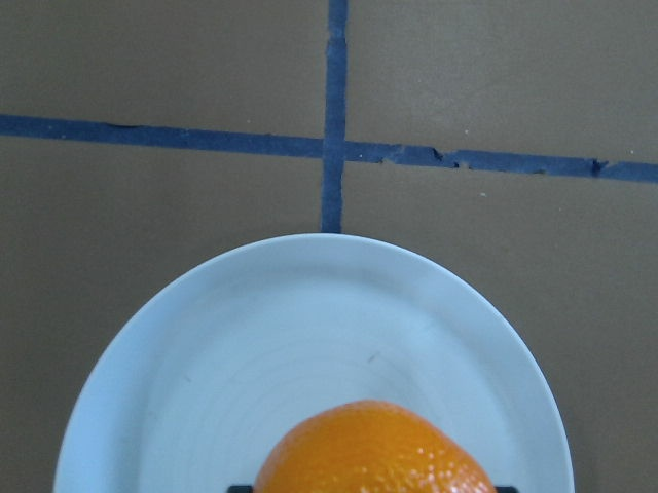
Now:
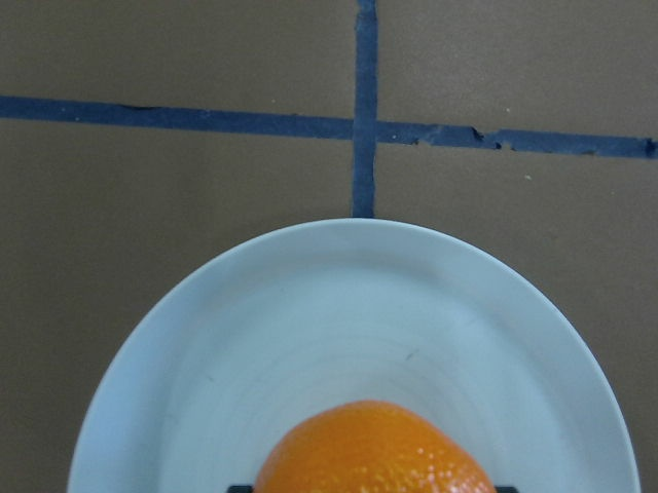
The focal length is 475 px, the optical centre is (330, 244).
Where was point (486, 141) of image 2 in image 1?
[445, 160]
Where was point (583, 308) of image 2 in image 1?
[530, 315]
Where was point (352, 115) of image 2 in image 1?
[322, 135]
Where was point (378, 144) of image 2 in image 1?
[346, 162]
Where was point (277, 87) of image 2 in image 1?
[252, 108]
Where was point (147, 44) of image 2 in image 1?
[130, 66]
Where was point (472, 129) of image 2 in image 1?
[432, 150]
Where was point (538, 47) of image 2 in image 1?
[495, 73]
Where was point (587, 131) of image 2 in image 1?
[538, 152]
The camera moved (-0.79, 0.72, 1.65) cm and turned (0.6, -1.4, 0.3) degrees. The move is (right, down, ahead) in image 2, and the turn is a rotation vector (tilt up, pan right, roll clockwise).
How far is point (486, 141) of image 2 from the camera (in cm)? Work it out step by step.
In image 1: (445, 160)
Lens distortion: small
Without the rotation = (445, 160) rotated by (-0.6, 1.4, -0.3) degrees = (457, 164)
Shift in x = 457 − 486 = -29 px
Pixels from centre = 457 − 330 = 127 px
Depth = (focal length × move right − pixels from centre × move ahead) ÷ shift = (475 × (-0.79) − 127 × 1.65) ÷ (-29) = (-375.25 − 209.55) ÷ (-29) = -584.8 ÷ (-29) = 20.2 cm
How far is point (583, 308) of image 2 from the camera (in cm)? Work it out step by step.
In image 1: (530, 315)
Lens distortion: small
Without the rotation = (530, 315) rotated by (-0.6, 1.4, -0.3) degrees = (545, 320)
Shift in x = 545 − 583 = -38 px
Pixels from centre = 545 − 330 = 215 px
Depth = (focal length × move right − pixels from centre × move ahead) ÷ shift = (475 × (-0.79) − 215 × 1.65) ÷ (-38) = (-375.25 − 354.75) ÷ (-38) = -730 ÷ (-38) = 19.2 cm
